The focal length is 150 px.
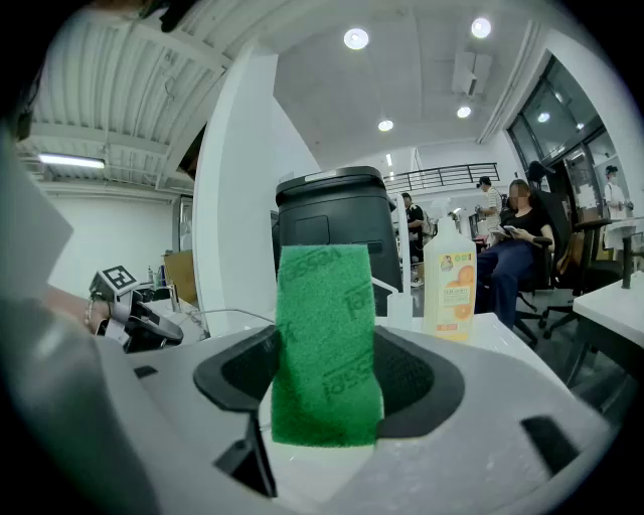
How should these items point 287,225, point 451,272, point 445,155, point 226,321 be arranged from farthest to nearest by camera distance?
point 445,155 > point 287,225 > point 226,321 > point 451,272

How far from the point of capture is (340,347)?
3.38 inches

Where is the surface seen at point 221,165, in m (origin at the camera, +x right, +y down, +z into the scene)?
(-0.351, -0.307, 0.430)

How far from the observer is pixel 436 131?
3.396 m

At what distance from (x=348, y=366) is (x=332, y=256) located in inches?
2.84

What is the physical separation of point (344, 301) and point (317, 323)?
2.3 cm

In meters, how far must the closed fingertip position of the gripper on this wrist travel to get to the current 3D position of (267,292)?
0.529

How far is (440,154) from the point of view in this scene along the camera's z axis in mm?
3762

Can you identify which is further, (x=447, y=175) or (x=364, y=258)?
(x=447, y=175)

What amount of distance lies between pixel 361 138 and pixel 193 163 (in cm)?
464.1

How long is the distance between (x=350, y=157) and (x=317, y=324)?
6025 mm

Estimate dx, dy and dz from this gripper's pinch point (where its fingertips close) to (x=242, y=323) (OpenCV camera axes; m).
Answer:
(-0.267, 0.187, 0.349)

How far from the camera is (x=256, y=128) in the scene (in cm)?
56.6

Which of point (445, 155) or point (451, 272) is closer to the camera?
point (451, 272)

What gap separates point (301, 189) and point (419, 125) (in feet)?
18.351

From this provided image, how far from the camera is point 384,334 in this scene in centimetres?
7.7

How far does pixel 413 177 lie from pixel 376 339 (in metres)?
6.124

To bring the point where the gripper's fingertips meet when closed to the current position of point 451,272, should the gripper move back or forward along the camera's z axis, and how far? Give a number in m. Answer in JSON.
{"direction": "forward", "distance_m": 0.119}

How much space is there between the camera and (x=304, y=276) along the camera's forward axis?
99 mm

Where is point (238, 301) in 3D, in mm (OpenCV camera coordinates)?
(-282, 163, 463)

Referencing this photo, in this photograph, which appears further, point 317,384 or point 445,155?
point 445,155

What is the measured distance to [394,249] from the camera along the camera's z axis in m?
0.581

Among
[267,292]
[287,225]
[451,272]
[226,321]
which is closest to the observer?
[451,272]

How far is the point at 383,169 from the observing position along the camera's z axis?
16.513 ft

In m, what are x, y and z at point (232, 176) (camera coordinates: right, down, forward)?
(-0.326, -0.281, 0.474)

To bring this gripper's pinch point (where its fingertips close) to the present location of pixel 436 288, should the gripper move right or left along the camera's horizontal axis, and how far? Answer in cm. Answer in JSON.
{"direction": "right", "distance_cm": 22.0}

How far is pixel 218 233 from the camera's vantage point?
16.68 inches
